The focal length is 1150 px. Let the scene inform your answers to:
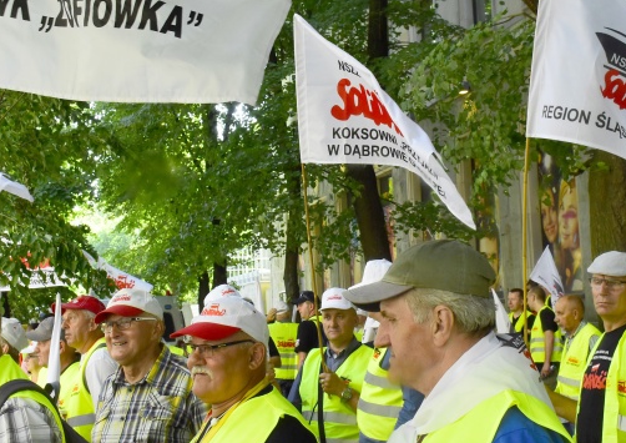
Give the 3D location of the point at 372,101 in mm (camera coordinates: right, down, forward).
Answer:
(384, -775, 7390)

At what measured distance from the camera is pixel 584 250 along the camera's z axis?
18456mm

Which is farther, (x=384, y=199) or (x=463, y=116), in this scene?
(x=384, y=199)

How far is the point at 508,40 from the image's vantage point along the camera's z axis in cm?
1158

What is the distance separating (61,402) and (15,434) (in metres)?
3.58

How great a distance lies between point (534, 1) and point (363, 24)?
387 inches

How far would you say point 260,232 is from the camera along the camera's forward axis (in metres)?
22.1

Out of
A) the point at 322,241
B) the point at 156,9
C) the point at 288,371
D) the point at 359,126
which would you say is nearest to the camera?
the point at 156,9

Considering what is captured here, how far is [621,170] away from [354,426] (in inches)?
112

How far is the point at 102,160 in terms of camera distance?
2197 cm

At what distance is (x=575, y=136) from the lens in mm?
6004

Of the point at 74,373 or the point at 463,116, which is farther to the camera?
the point at 463,116

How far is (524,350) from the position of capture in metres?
4.87

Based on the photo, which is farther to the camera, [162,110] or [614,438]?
[162,110]

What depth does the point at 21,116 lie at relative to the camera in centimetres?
1185

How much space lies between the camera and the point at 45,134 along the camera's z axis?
12541 mm

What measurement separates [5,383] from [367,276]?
195 inches

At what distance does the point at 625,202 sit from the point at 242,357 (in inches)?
198

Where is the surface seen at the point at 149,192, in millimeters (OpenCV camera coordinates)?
(-3603, -633, 25321)

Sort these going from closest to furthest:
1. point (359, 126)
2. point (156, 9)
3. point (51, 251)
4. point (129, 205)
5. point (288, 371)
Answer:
point (156, 9) → point (359, 126) → point (51, 251) → point (288, 371) → point (129, 205)

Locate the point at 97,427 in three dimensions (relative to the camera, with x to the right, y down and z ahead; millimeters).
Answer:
(-1034, 989, 5581)

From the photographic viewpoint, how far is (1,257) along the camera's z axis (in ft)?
36.6

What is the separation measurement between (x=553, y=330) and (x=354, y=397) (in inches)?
284
